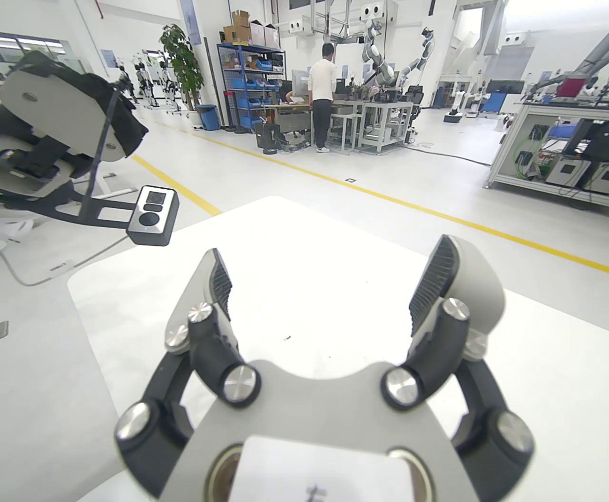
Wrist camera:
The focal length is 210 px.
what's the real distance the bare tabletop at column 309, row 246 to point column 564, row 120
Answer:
340 cm
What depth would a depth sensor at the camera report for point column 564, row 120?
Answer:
229 cm
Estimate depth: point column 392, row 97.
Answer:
371 cm
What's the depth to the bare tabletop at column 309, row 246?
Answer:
59 cm
